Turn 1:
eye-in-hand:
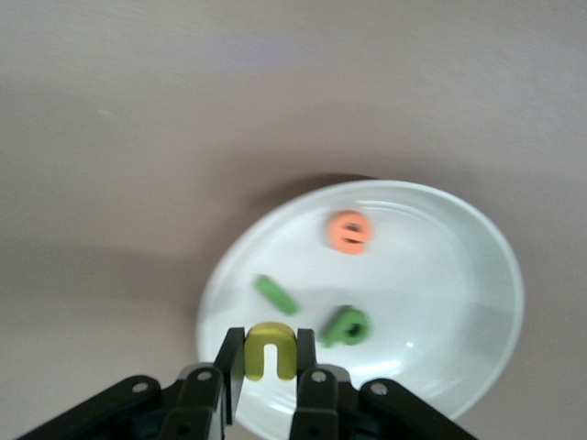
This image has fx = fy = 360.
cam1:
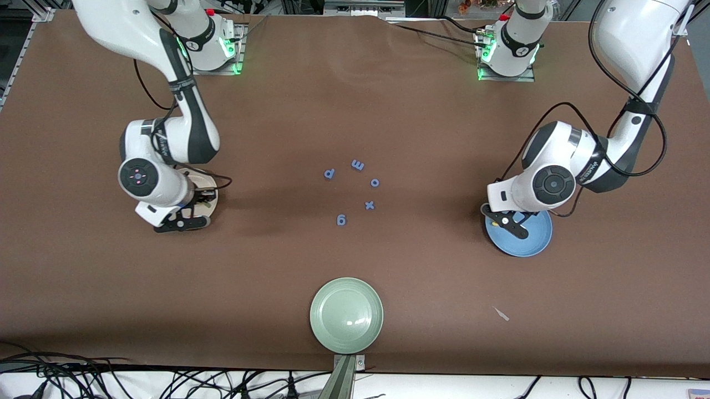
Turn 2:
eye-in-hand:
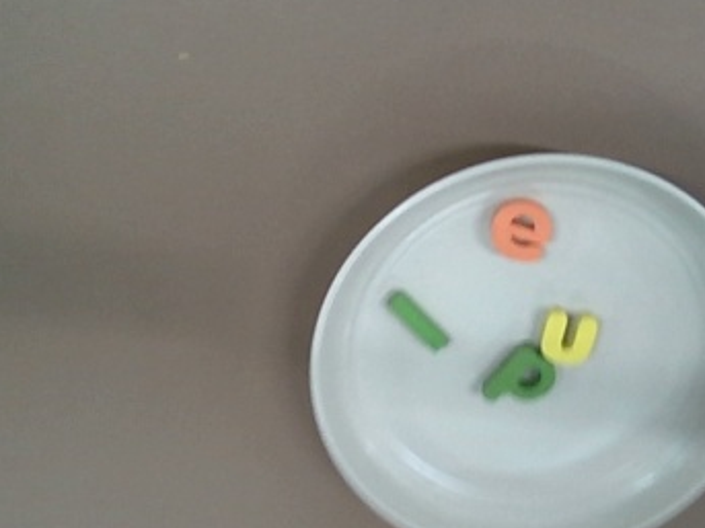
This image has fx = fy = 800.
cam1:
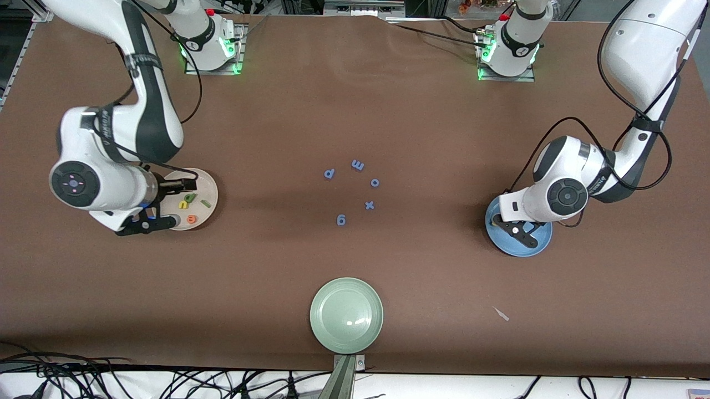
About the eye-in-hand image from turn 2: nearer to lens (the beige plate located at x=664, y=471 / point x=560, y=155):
Point x=560, y=155.
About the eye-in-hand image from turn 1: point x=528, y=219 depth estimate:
230mm.
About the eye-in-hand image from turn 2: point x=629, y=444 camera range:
363mm.
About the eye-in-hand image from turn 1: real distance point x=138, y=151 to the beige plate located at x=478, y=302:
229mm.
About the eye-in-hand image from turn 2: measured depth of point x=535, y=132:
323mm.
